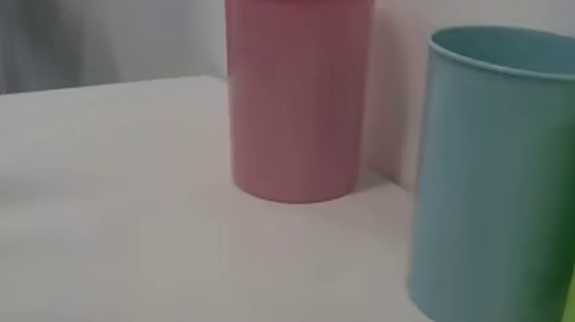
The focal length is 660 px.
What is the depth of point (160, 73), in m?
1.29
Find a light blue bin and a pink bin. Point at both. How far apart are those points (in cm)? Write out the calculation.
Light blue bin: pixel (511, 150), depth: about 45.5 cm
Pink bin: pixel (296, 63), depth: about 64.8 cm
Gap across the image: about 20.6 cm
Depth gap = 64.8 - 45.5 = 19.3 cm
Total distance = sqrt(gap across the image^2 + depth gap^2) = sqrt(20.6^2 + 19.3^2) = 28.2 cm
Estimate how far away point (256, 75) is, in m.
0.66
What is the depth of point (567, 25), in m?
0.57
